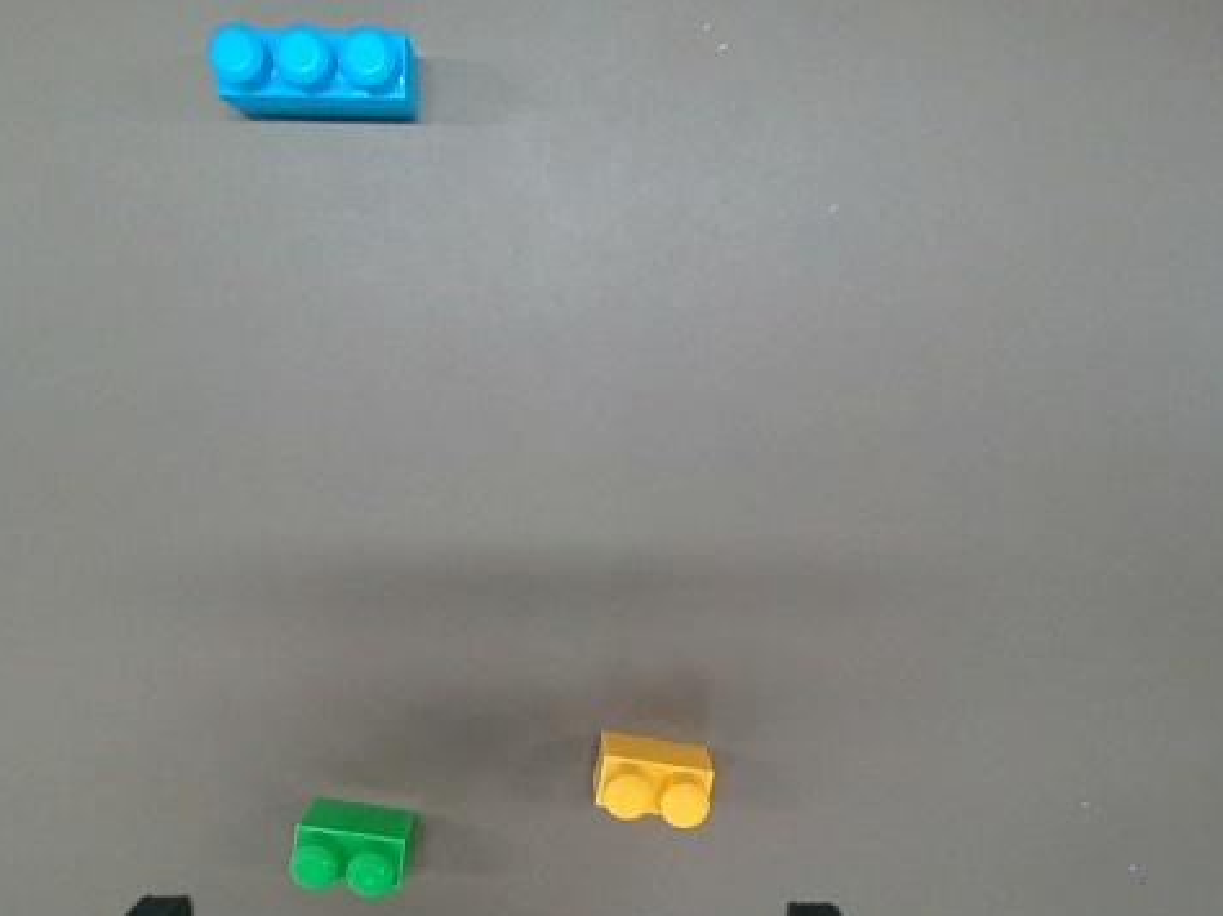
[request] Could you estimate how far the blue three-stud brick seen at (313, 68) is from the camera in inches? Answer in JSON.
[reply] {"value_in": 18.7}
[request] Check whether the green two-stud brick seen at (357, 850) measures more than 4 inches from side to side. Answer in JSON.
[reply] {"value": false}
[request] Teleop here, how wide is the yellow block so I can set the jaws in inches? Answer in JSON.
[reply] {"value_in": 1.8}
